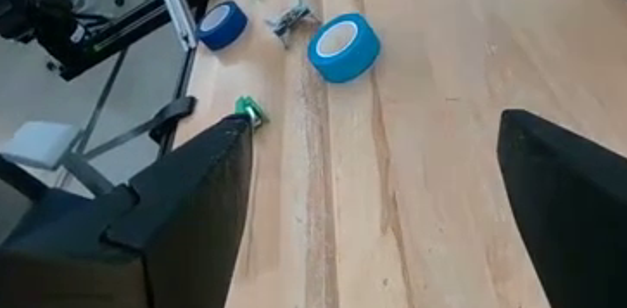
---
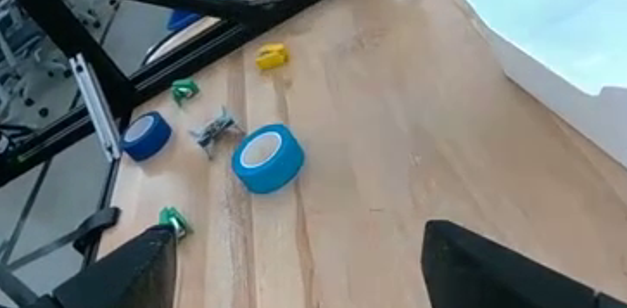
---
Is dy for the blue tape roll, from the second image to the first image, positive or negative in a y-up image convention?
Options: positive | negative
positive
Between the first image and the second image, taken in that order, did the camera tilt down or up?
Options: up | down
up
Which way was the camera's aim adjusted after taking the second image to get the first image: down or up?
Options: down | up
down
